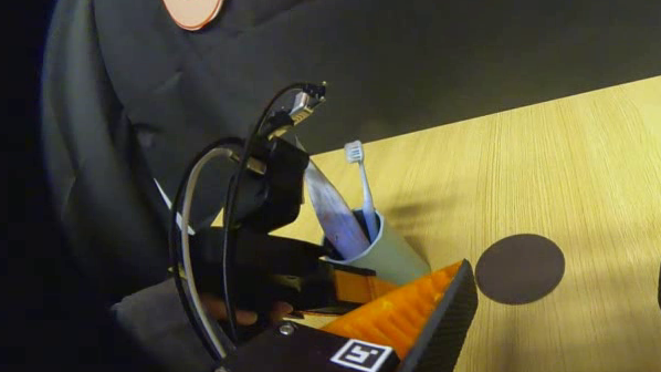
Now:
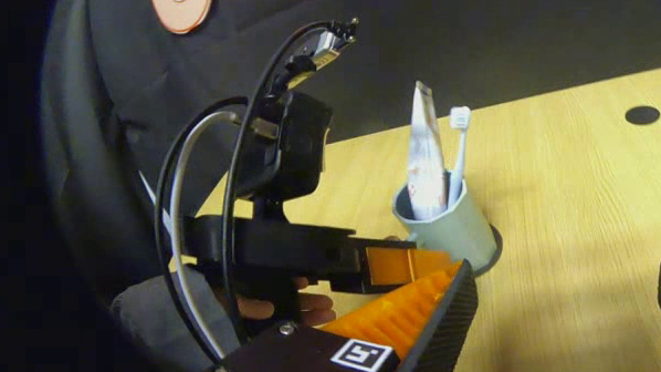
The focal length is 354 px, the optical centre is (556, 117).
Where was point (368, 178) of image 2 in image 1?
[404, 180]
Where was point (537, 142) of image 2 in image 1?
[592, 142]
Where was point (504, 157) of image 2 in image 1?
[557, 159]
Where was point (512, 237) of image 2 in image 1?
[576, 251]
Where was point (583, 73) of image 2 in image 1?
[634, 68]
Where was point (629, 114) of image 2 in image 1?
out of view
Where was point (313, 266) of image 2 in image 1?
moved
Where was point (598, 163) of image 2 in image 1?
out of view
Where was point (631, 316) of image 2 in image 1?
out of view
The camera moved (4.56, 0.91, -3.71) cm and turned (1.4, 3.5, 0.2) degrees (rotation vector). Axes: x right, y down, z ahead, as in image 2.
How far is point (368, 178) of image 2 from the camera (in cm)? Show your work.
In image 1: (404, 180)
Lens distortion: too large to triangulate
Estimated depth ~ 49.3 cm
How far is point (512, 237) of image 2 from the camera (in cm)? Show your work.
In image 1: (576, 251)
Lens distortion: too large to triangulate
Estimated depth ~ 34.4 cm
